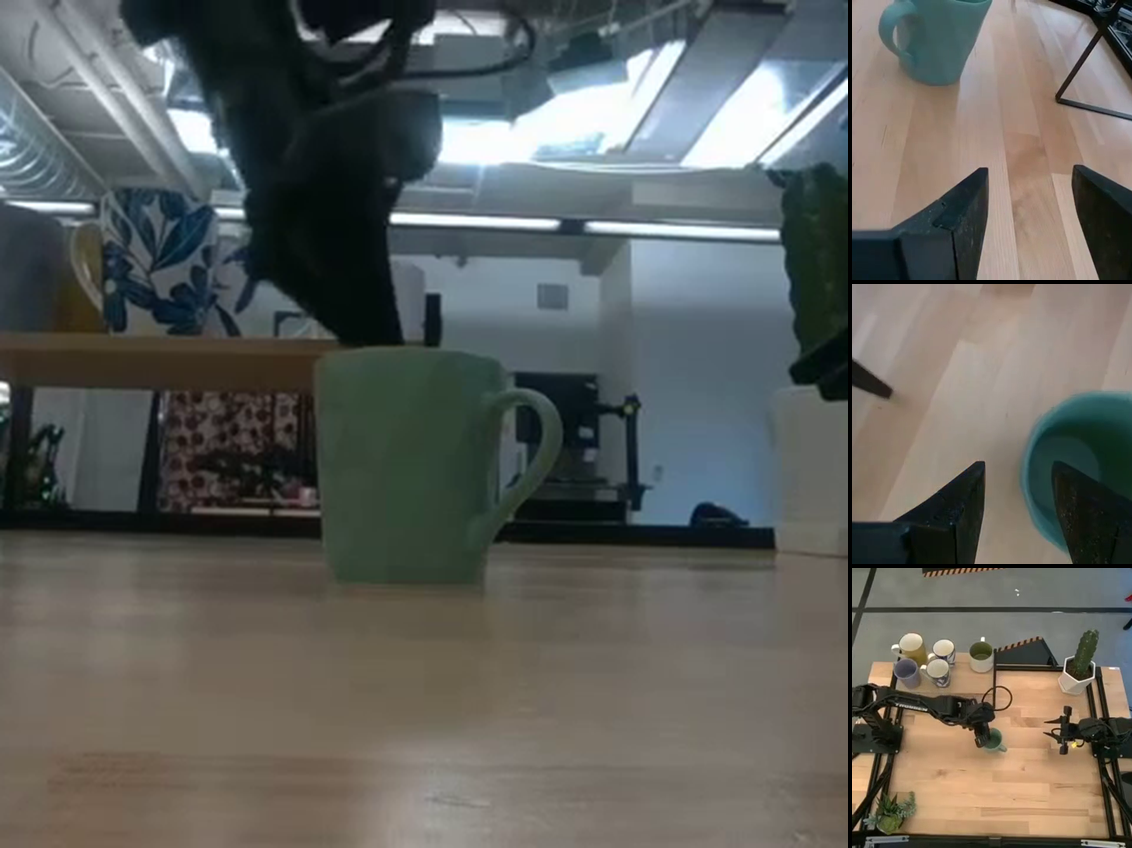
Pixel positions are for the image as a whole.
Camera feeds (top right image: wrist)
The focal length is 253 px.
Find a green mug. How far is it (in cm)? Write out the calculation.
Location: (939, 39)
Edge pixels: (882, 42), (975, 42)
Apparent size = 975 − 882 = 93 px
True size ≈ 8.4 cm
Depth = focal length × true size / apparent size = 253 × 8.4 / 93 = 22.9 cm
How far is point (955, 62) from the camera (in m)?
0.248
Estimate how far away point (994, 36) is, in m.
0.388
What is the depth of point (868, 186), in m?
0.175
